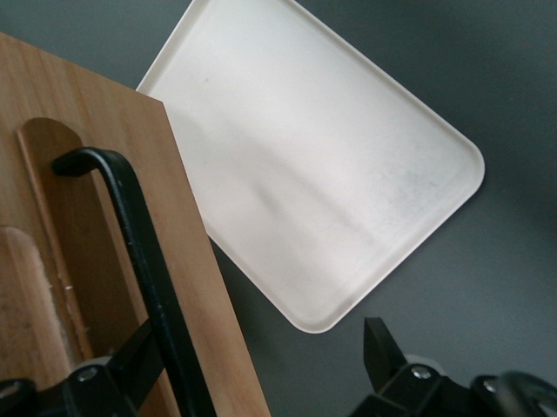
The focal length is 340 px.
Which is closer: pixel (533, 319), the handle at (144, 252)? handle at (144, 252)
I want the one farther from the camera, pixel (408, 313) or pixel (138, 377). pixel (408, 313)
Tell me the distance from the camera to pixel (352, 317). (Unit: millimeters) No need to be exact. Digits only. 375
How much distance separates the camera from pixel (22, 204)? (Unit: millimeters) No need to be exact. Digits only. 129
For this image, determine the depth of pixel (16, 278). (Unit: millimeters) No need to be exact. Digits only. 122
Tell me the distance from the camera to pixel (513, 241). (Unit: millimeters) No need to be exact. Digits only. 319
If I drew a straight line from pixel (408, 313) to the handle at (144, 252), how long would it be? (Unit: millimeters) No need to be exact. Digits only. 312
